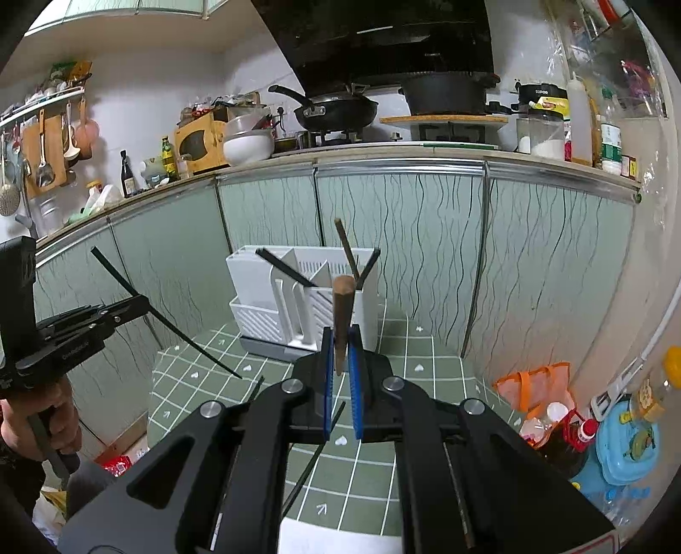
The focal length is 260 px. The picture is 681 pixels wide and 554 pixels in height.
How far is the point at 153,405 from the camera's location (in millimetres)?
336

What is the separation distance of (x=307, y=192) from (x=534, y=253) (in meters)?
0.629

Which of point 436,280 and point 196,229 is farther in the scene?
point 196,229

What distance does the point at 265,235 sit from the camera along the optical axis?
88.6cm

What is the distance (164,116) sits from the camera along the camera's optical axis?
1.023 metres

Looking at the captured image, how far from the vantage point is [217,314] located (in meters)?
1.001

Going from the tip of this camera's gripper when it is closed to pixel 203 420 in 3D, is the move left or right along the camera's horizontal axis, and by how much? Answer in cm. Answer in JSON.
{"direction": "left", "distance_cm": 4.0}

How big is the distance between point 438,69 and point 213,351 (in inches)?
41.64

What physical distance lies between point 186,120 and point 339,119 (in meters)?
0.899

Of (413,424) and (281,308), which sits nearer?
(413,424)

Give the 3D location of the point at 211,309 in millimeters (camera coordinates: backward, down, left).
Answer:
(-968, 149, 512)

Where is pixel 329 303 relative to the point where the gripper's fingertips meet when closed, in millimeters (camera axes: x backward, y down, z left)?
(-220, 5, 12)

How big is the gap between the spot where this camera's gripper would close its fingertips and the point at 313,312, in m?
0.242

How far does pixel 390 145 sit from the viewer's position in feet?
1.987

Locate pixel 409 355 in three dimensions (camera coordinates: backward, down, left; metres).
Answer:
(-0.429, 0.144, -0.125)

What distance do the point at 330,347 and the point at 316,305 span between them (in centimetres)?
25.2

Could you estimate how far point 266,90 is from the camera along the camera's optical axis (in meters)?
1.216

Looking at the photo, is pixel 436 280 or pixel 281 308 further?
pixel 436 280

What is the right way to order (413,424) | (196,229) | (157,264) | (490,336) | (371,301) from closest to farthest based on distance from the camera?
(413,424), (371,301), (490,336), (157,264), (196,229)

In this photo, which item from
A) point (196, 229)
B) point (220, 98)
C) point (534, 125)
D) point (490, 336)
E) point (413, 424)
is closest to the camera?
point (413, 424)

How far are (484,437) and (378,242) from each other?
2.169ft

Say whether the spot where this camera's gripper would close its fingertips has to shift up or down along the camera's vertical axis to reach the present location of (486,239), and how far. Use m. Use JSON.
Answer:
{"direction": "up", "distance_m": 0.113}

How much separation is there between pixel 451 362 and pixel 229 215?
0.893 metres

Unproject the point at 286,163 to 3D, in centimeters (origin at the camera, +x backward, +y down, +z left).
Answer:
(-71.8, -32.2, 15.2)

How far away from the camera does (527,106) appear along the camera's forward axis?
562mm

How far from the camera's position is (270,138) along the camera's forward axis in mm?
815

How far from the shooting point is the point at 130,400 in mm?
622
